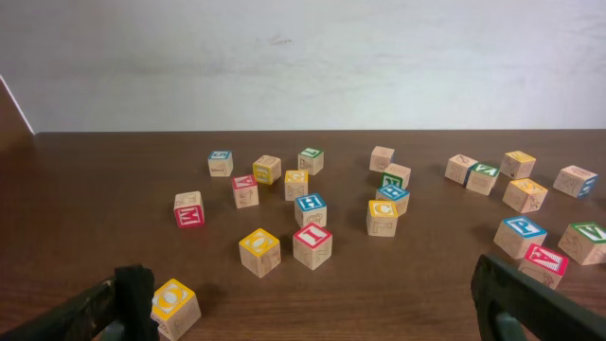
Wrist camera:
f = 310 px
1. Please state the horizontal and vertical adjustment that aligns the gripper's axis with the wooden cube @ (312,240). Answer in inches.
Right 0.4 inches / down 5.0 inches.
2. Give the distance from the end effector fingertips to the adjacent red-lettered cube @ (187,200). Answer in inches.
Roughly 12.3 inches.
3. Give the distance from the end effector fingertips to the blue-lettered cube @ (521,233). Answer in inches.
Roughly 12.7 inches.
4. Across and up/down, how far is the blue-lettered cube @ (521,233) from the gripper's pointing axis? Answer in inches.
Right 9.0 inches / down 5.0 inches.
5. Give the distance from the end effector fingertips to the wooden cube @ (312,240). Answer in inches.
Roughly 8.6 inches.
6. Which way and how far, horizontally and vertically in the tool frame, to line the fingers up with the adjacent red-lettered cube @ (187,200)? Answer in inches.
Left 5.5 inches / down 4.9 inches.
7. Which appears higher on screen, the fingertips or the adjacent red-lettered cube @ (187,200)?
The adjacent red-lettered cube @ (187,200).
